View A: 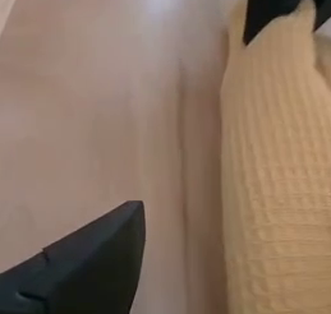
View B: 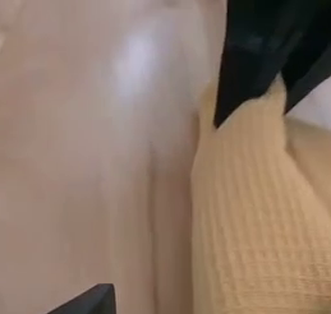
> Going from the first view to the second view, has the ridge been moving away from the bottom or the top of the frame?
the top
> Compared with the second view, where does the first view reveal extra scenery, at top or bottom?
bottom
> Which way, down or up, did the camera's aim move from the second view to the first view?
down
